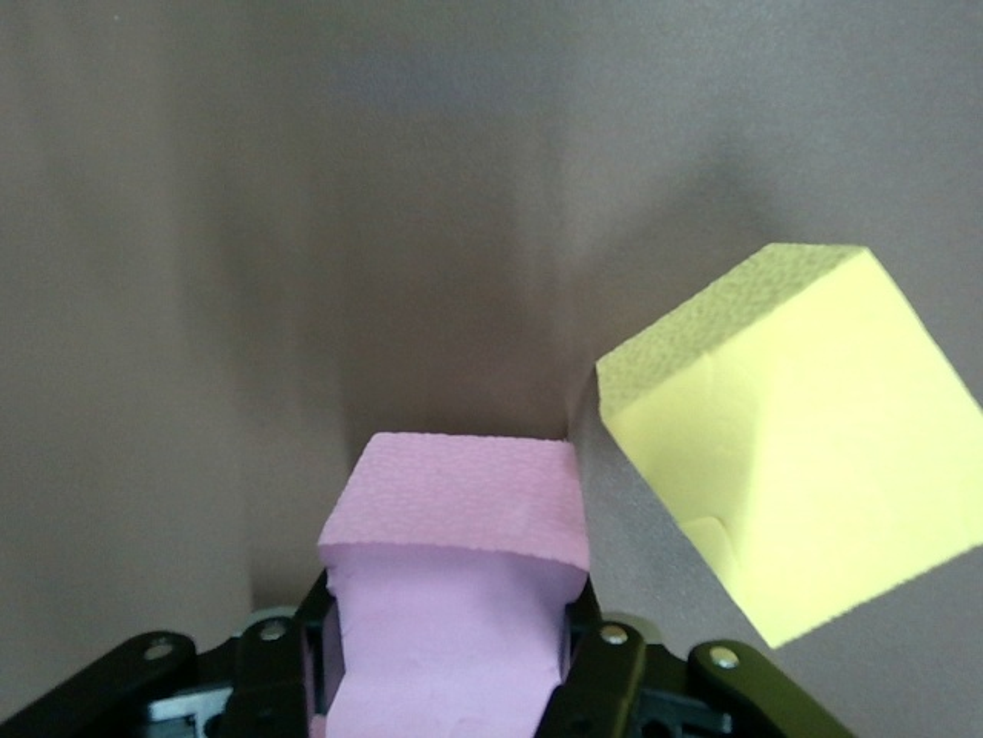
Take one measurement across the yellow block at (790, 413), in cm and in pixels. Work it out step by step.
True size ≈ 8.0 cm
Edge pixels: (707, 289), (903, 581)
Size in pixels = √((903 − 707)² + (581 − 289)²) = 352 px
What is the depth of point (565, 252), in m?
0.17
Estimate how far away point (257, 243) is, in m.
0.18
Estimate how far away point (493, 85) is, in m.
0.17
